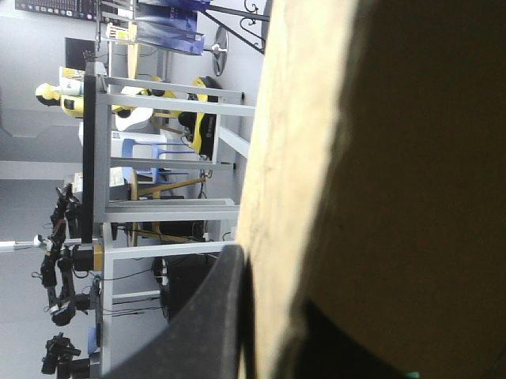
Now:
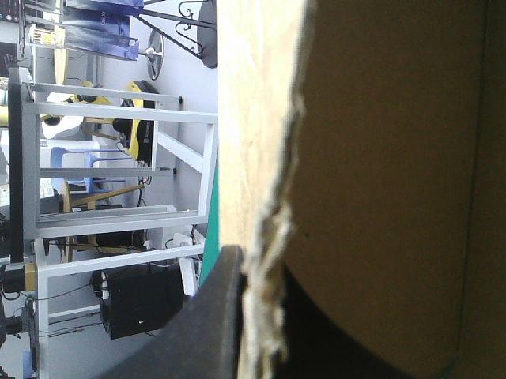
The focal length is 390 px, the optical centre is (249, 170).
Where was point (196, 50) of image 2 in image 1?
[260, 46]
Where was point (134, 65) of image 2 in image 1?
[199, 60]
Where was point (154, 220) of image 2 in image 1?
[213, 212]
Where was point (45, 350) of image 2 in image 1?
[108, 327]
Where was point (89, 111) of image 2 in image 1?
[157, 104]
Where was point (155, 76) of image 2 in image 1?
[219, 72]
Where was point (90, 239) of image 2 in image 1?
[154, 227]
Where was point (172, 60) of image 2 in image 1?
[236, 56]
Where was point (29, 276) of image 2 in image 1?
[97, 257]
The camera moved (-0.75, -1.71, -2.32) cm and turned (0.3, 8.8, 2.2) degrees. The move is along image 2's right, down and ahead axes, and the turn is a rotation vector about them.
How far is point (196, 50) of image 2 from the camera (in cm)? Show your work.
Same point in image 1: (260, 46)
Lens distortion: small
With the camera's turn undone = (260, 46) rotated by (-0.3, -8.8, -2.2) degrees = (195, 48)
Shift in y = 48 - 50 = -2 px, too small to triangulate
Depth by eye: about 293.3 cm
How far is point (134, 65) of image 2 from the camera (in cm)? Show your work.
Same point in image 1: (199, 60)
Lens distortion: small
With the camera's turn undone = (199, 60) rotated by (-0.3, -8.8, -2.2) degrees = (132, 62)
Shift in y = 62 - 65 = -3 px, too small to triangulate
Depth by eye: about 430.9 cm
